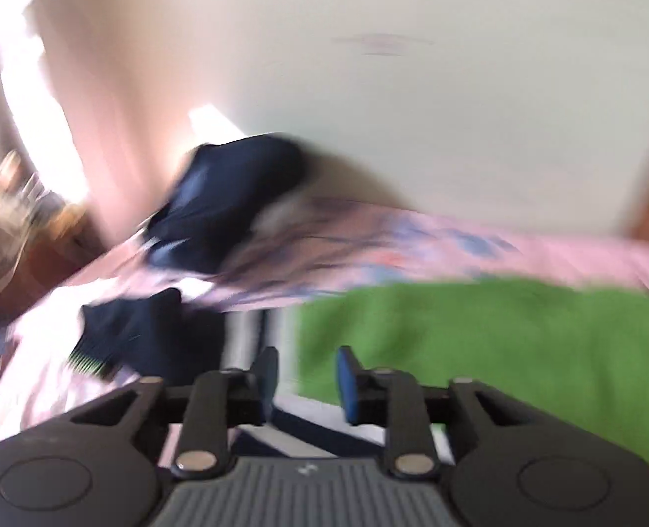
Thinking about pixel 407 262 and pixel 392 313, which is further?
pixel 407 262

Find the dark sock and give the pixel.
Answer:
(136, 331)

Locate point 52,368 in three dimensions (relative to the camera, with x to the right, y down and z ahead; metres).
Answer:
(-0.291, 0.112, 0.305)

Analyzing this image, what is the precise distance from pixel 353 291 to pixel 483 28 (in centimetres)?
27.9

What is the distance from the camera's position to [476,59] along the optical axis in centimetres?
29.8

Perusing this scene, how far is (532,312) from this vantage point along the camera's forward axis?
24.7cm

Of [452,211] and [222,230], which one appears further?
[452,211]

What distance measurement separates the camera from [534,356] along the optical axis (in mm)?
217

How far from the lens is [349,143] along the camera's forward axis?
1.460 ft

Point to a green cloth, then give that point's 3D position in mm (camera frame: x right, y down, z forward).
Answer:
(487, 366), at (110, 68, 224)

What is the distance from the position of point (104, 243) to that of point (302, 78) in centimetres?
51.3

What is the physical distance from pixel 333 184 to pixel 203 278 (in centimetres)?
21.9

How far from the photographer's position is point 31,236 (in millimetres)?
551

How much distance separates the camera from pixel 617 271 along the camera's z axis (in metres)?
0.268

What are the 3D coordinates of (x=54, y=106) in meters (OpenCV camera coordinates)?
(-0.516, -0.309, 0.523)

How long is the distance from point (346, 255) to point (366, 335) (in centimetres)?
13.3

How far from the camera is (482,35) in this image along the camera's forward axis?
27.9 cm

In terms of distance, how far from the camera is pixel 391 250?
1.243 feet

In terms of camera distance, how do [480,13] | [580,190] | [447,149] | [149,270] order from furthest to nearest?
1. [149,270]
2. [447,149]
3. [580,190]
4. [480,13]
